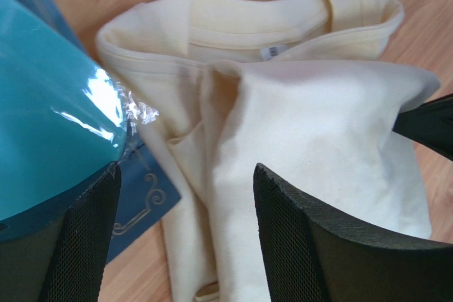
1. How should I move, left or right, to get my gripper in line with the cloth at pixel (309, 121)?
right
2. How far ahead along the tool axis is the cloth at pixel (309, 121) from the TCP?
0.044 meters
